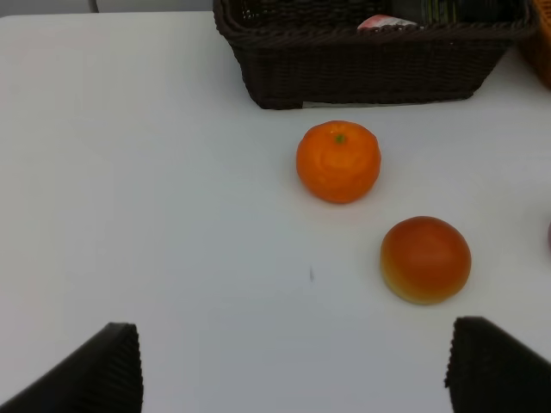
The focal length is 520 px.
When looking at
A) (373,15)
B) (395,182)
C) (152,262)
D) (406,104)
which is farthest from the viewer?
(373,15)

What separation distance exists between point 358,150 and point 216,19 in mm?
170

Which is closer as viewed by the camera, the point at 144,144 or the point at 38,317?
the point at 38,317

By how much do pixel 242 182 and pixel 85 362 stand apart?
37.2cm

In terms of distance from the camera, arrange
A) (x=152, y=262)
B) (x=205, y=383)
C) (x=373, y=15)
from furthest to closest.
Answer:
(x=373, y=15)
(x=152, y=262)
(x=205, y=383)

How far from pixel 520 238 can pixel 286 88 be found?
0.246 metres

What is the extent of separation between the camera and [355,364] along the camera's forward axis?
1.213 feet

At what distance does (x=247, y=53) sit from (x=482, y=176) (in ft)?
0.778

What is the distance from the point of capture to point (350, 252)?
16.74 inches

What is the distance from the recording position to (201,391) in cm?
35.6

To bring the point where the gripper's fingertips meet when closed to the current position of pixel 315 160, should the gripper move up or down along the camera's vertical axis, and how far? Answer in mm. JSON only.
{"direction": "up", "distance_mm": 71}

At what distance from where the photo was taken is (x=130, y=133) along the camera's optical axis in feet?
1.632

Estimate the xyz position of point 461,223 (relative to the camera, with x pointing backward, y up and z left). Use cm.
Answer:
(-44.3, -1.1, -15.2)

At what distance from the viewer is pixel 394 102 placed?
52.7 cm

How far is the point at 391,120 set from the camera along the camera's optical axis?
0.517 meters

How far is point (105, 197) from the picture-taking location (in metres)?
0.452

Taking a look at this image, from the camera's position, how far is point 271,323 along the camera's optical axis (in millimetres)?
386

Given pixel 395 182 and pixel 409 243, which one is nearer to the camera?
pixel 409 243

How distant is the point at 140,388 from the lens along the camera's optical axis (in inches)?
4.85

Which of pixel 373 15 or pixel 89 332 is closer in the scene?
pixel 89 332

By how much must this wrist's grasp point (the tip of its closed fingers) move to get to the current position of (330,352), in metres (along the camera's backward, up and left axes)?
(-0.251, -0.072, -0.032)

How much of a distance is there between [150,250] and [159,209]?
41 millimetres

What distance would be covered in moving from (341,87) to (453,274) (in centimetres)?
22.2

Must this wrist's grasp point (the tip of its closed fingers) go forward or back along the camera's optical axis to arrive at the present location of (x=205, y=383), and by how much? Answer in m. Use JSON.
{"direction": "forward", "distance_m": 0.235}

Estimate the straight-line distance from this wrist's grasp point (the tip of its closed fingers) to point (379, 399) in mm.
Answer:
260

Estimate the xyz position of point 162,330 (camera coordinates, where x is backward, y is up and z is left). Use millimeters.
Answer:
(-381, -88, 86)

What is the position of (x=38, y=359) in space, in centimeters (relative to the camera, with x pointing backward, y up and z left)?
(-36.6, -10.4, 16.8)
